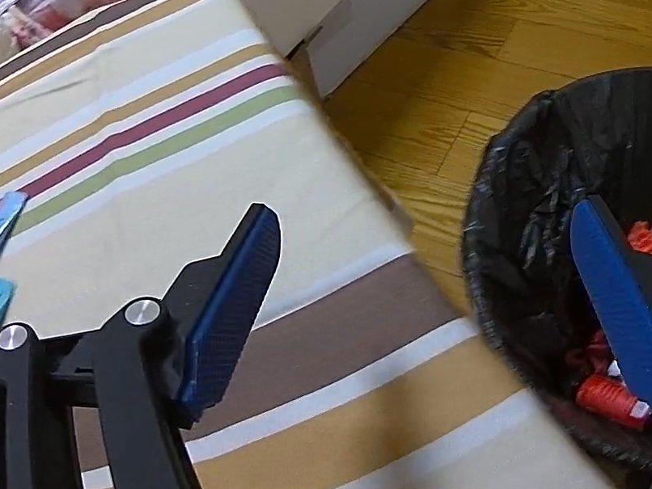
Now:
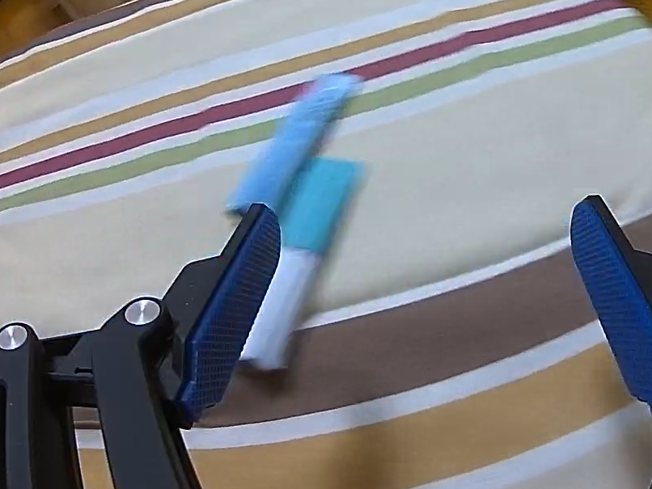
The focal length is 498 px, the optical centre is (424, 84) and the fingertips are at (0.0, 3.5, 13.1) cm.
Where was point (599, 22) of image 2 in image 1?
[245, 98]
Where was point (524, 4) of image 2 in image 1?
[174, 92]
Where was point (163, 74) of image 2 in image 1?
out of view
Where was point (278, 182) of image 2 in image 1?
out of view
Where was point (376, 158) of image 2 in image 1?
[21, 277]
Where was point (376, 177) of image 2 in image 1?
[17, 296]
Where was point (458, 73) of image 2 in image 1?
[92, 185]
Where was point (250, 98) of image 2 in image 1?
out of view
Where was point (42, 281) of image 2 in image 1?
out of view
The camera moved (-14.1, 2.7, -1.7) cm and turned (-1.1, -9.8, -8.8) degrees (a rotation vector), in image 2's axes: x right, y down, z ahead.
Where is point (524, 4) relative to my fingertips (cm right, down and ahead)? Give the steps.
Match in image 1: (174, 92)
Lens distortion: too large to triangulate
Depth ≈ 26.8 cm
Right of the camera ≈ 5.5 cm
Down from the camera ≈ -4.4 cm
From the fingertips = (right, down, depth) − fingertips = (5.5, -4.4, 26.8) − (0.0, 3.5, 13.1) = (5.5, -7.9, 13.7) cm
Would closing now pinch that exact spot? no
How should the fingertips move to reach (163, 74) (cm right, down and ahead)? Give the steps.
Match in image 1: out of view, so can't triangulate
Depth ≈ 25.4 cm
Right of the camera ≈ -14.7 cm
Down from the camera ≈ -0.6 cm
From the fingertips = (right, down, depth) − fingertips = (-14.7, -0.6, 25.4) − (0.0, 3.5, 13.1) = (-14.7, -4.1, 12.3) cm
Would closing now pinch that exact spot? no
